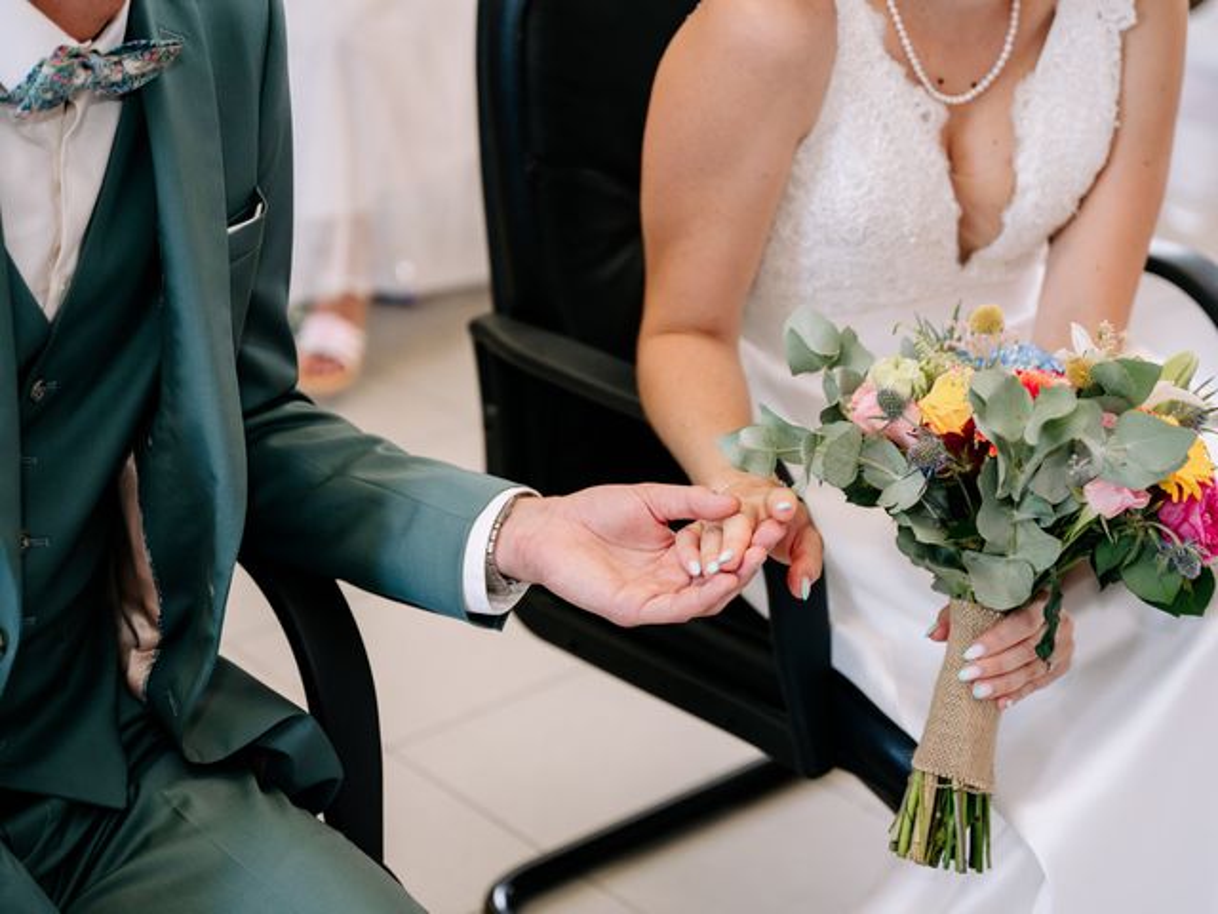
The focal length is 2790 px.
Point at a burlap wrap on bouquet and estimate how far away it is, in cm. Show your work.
Position in the image: (962, 711)
Edges: (958, 781), (967, 602)
Apparent size = √((967 - 958)² + (781 - 602)²) = 179 px
Real size ≈ 12.9 cm
Depth = focal length × real size / apparent size = 2790 × 12.9 / 179 = 201.1 cm
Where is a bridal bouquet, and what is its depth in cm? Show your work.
Position in the image: (1003, 505)
Edges: (981, 871), (1000, 311)
Apparent size = √((1000 - 981)² + (871 - 311)²) = 560 px
Real size ≈ 38.2 cm
Depth = focal length × real size / apparent size = 2790 × 38.2 / 560 = 190.3 cm
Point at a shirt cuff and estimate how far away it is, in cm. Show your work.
Position in the image: (478, 562)
Edges: (482, 614), (495, 496)
Apparent size = √((495 - 482)² + (614 - 496)²) = 119 px
Real size ≈ 8.2 cm
Depth = focal length × real size / apparent size = 2790 × 8.2 / 119 = 192.3 cm
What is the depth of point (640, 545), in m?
1.923
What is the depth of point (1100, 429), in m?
1.850
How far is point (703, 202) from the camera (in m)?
2.252
